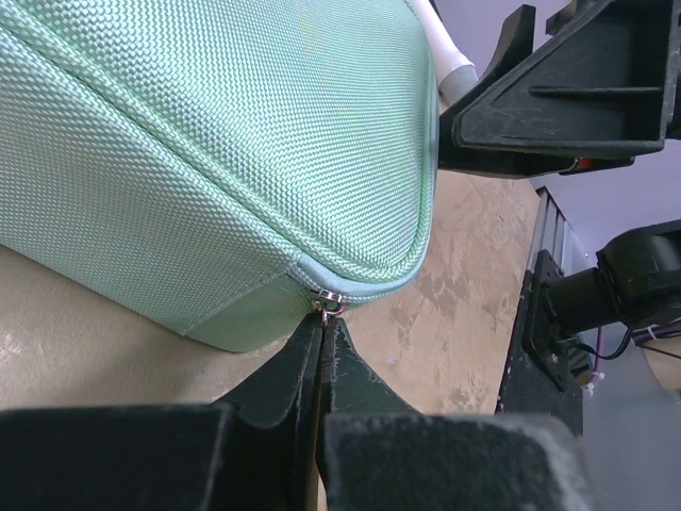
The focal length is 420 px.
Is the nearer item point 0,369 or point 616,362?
point 0,369

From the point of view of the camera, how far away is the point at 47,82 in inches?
3.46

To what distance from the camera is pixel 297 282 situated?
12.3 centimetres

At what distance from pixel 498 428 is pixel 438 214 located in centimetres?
37.2

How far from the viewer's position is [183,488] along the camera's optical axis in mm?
30

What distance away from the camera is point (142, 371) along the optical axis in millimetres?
160

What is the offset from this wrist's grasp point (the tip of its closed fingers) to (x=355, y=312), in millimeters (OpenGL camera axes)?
(13, -9, -111)

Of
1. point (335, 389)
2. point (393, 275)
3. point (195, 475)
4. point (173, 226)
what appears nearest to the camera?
point (195, 475)

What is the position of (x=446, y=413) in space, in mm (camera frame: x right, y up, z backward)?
(68, -106, -284)

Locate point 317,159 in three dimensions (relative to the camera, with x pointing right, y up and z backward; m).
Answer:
(-0.009, 0.031, -0.129)

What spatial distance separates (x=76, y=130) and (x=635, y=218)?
2.570 feet

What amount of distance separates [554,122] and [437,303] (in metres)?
0.186

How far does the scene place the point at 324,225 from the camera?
0.397 ft

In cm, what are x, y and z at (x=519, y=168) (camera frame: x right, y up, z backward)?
(10.3, 5.4, -24.7)

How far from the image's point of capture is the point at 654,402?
2.097 feet

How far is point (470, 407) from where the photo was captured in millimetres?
307

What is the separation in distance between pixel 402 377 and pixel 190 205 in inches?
7.84

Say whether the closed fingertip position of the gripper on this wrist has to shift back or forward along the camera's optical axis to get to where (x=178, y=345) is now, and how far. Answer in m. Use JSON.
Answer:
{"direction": "forward", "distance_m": 0.025}

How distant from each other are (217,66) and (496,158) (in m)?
0.181

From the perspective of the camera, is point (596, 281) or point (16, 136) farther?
point (596, 281)

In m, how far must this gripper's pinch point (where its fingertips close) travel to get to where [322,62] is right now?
0.097

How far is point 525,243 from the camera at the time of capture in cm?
53.9

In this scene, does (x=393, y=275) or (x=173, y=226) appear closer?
(x=173, y=226)

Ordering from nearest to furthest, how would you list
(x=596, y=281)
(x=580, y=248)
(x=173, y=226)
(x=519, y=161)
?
(x=173, y=226) → (x=519, y=161) → (x=596, y=281) → (x=580, y=248)

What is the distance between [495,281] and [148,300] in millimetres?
355

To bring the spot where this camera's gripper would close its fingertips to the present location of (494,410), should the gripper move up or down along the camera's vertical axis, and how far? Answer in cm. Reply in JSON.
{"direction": "down", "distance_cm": 9.6}

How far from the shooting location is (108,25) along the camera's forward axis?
0.306 ft
